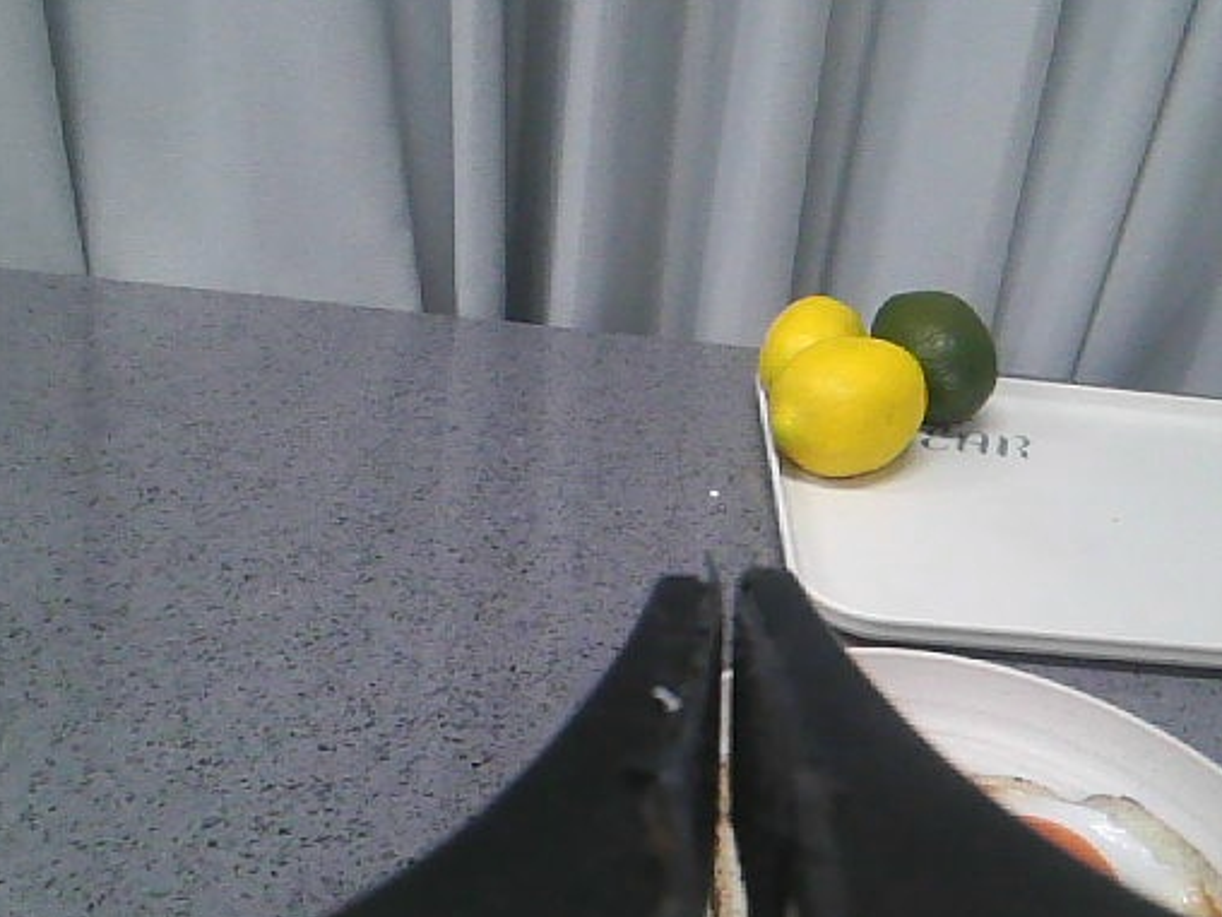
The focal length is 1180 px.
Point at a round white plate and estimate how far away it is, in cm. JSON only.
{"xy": [997, 718], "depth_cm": 37.3}
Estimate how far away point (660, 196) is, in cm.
74.5
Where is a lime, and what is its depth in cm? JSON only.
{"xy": [939, 326], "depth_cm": 60.3}
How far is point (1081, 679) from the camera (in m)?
0.43
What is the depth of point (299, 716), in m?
0.36
